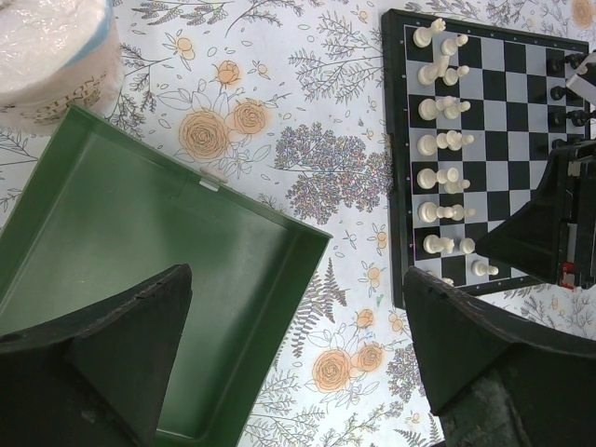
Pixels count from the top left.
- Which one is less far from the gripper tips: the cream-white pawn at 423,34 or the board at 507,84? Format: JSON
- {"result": "cream-white pawn"}
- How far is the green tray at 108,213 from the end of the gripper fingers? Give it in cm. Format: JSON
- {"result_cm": 18.3}
